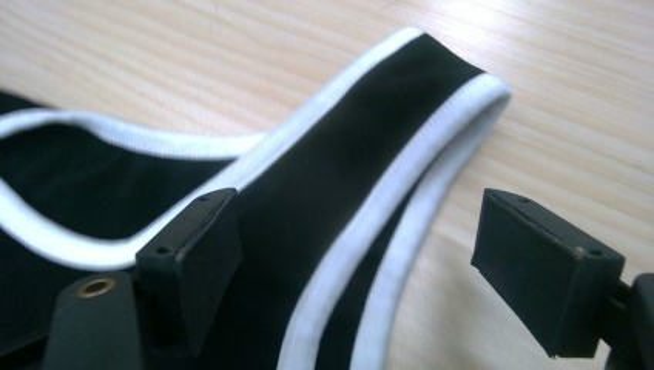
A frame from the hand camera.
Which has the larger distance to the camera, point (x=449, y=148) or point (x=261, y=230)?
Answer: point (x=449, y=148)
Depth order question: does the white-trimmed strap at (x=370, y=154) come after point (x=580, y=332) going away from the camera? Write 1 for yes and 0 for no.
Answer: 1
What's the camera depth reading for point (x=36, y=30)?
Answer: about 0.189m
